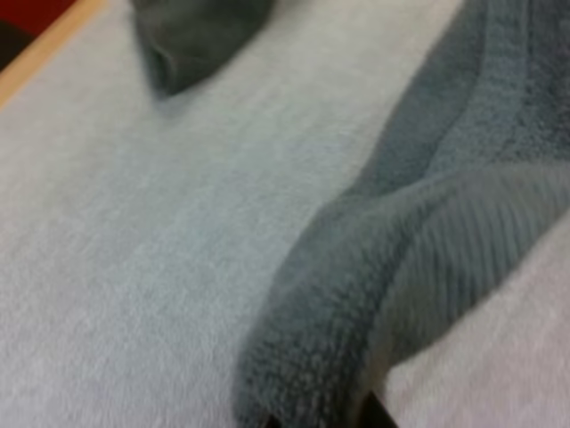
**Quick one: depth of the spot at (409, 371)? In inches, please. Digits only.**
15.1

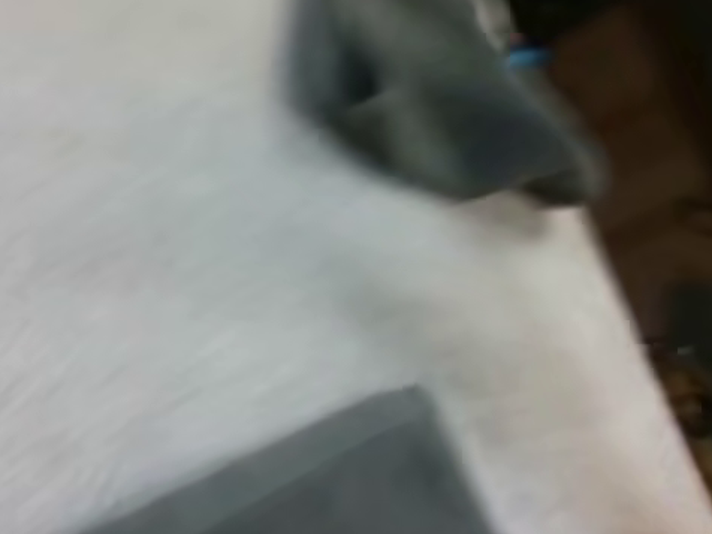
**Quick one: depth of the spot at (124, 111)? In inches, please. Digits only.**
9.3

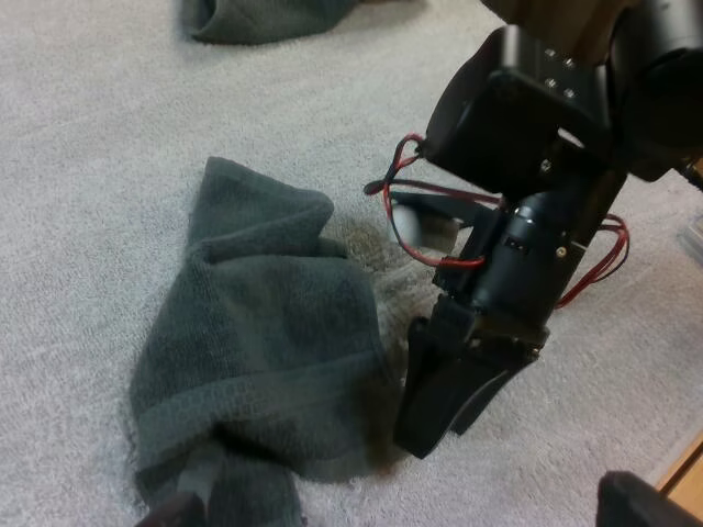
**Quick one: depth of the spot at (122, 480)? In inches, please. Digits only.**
13.9

